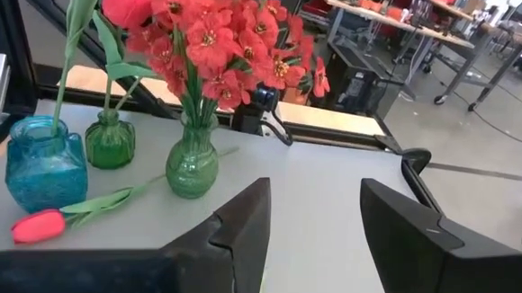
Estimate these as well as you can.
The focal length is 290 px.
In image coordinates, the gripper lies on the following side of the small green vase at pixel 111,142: right.
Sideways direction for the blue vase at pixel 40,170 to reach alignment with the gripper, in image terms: right.
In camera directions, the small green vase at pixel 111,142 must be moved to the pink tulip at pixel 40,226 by 2 centimeters to the left, 9 centimeters down and 10 centimeters back.
